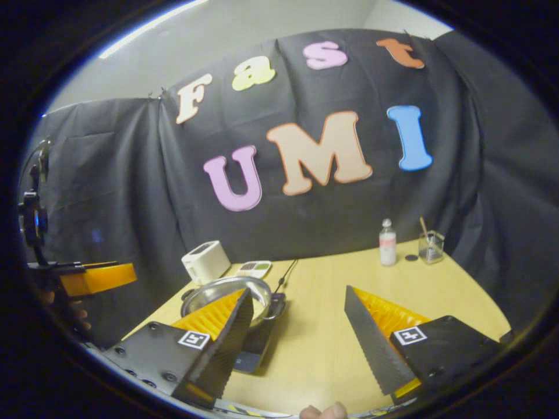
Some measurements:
1. Need the farther of the bottle seen at <386, 241> and the yellow wooden table seen at <332, 302> from the camera.
bottle
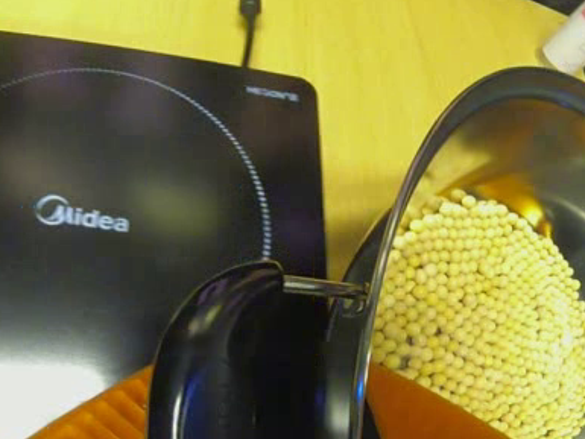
2. Need the farther of point <22, 146> and point <339, 260> from the camera.
point <339, 260>
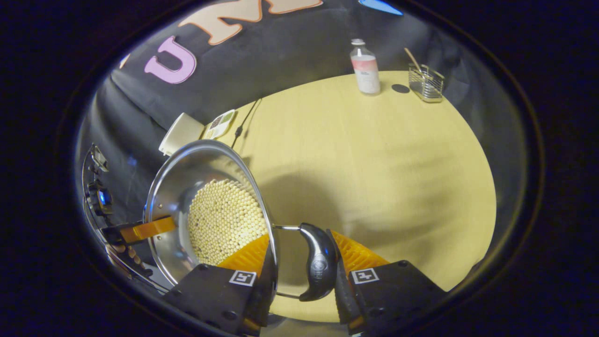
3. Need the farther of the wooden table seen at <374, 164> and point <211, 114> from the camera.
point <211, 114>
